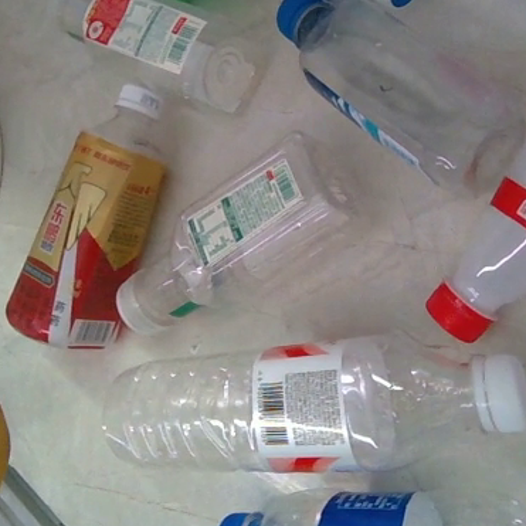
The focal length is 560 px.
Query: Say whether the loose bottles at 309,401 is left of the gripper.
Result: no
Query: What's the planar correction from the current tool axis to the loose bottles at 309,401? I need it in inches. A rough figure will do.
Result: right by 1 in, down by 5 in
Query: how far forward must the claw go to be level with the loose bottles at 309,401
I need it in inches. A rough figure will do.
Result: 5 in
